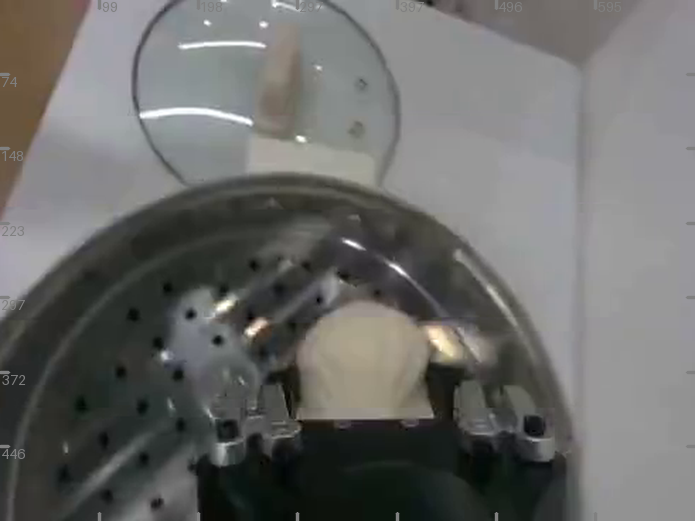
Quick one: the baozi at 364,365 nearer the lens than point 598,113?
Yes.

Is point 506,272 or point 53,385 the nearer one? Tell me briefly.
point 53,385

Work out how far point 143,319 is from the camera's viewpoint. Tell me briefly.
27.0 cm or so.

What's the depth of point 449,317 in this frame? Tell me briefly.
The depth is 29.4 cm.

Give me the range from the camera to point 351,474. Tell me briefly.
I'd say 10.9 cm.

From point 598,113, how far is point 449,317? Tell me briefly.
I get 46.0 cm.

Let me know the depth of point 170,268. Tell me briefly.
That's 28.1 cm.

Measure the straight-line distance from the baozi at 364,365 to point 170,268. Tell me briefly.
15.3 cm or so.

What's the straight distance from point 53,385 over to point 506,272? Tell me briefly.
They're about 44.1 cm apart.

